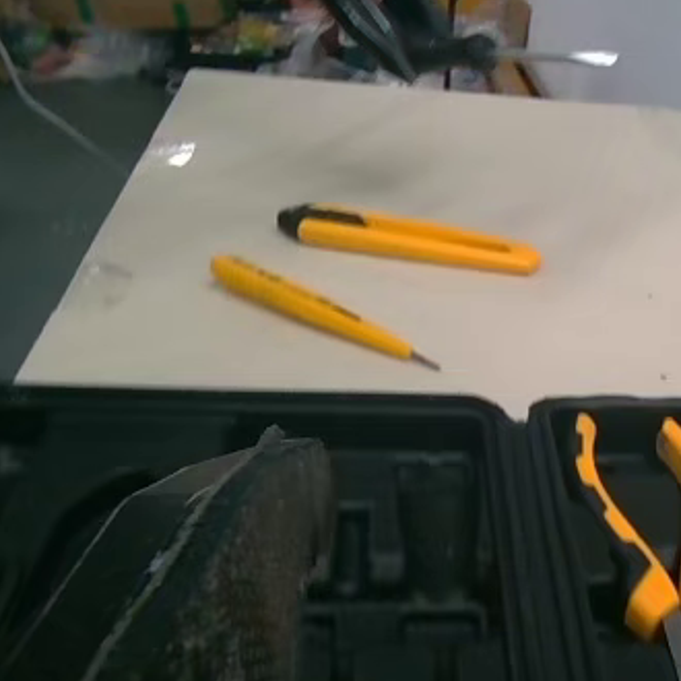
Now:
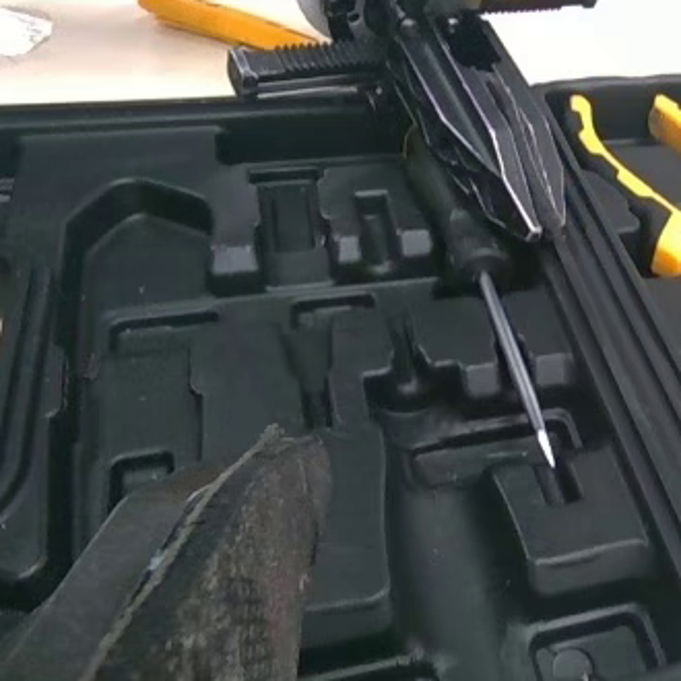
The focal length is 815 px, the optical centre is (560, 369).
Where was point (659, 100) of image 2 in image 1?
[667, 424]
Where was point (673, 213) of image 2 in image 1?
[652, 564]
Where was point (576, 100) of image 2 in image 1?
[582, 419]
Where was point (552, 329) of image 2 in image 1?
out of view
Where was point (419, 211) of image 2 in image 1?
[400, 532]
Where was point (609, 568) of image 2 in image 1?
out of view
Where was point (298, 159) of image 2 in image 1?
hidden
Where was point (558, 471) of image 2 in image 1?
out of view
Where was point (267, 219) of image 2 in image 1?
hidden
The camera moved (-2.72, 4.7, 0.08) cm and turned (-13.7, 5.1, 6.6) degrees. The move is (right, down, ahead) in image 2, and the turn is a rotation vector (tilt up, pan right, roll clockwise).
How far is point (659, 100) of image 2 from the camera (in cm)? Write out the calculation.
Same point in image 1: (667, 424)
Lens distortion: small
Corrected for the turn = (667, 424) rotated by (13.7, -5.1, -6.6) degrees = (589, 220)
Shift in y = 220 - 100 = 120 px
Pixels from centre = 220 - 369 = -149 px
Depth = (focal length * move down - pixels from centre * move ahead) / shift = (815 * 4.7 - (-149) * 0.08) / 120 = (3830.5 - (-11.92)) / 120 = 3842.42 / 120 = 32.0 cm
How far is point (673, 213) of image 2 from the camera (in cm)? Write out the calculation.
Same point in image 1: (652, 564)
Lens distortion: small
Corrected for the turn = (652, 564) rotated by (13.7, -5.1, -6.6) degrees = (587, 358)
Shift in y = 358 - 213 = 145 px
Pixels from centre = 358 - 369 = -11 px
Depth = (focal length * move down - pixels from centre * move ahead) / shift = (815 * 4.7 - (-11) * 0.08) / 145 = (3830.5 - (-0.88)) / 145 = 3831.38 / 145 = 26.4 cm
